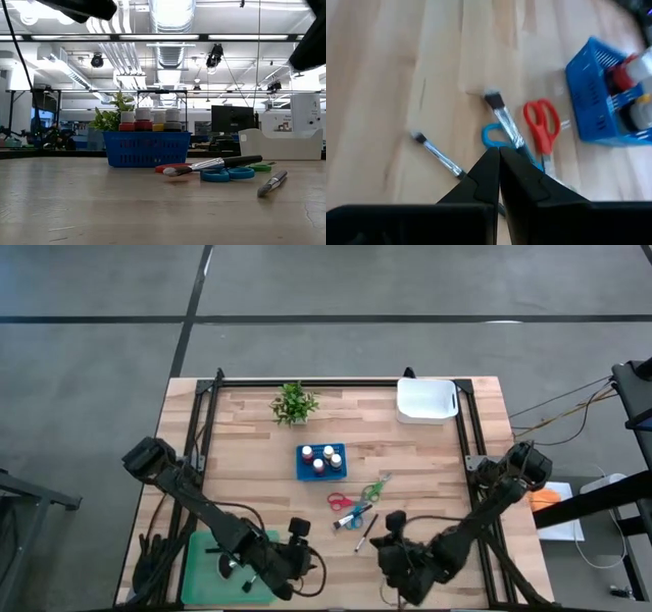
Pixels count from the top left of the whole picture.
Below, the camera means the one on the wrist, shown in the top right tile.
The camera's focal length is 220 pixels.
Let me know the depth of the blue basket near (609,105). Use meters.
It's about 0.274 m away.

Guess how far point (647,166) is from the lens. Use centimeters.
Its depth is about 39.0 cm.

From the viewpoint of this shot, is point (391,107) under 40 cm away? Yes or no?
Yes.

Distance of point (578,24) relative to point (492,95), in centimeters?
About 31.6 cm.

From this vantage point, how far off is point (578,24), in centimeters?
44.5 cm from the camera.

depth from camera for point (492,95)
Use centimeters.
Somewhere near 24.0 cm.

